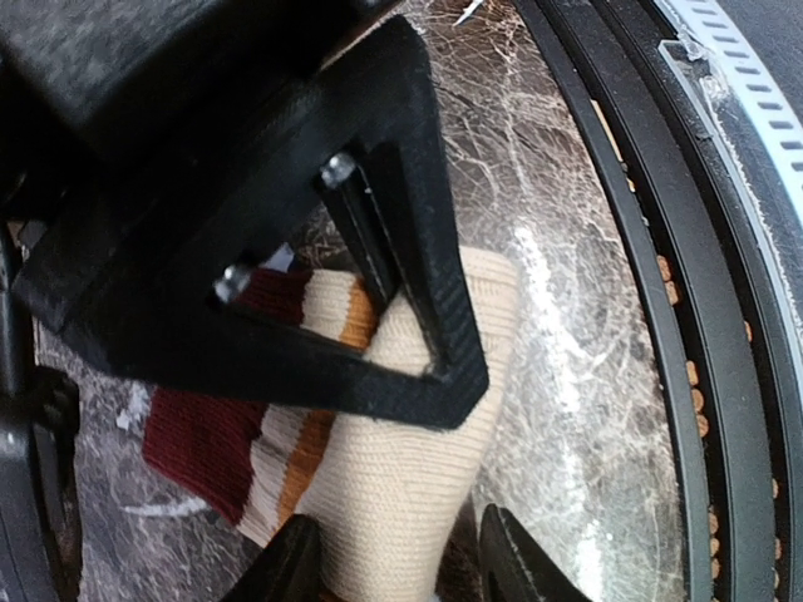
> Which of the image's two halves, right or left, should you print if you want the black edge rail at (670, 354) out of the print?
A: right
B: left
B: left
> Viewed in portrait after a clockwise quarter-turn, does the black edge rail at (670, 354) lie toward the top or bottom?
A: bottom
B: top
A: bottom
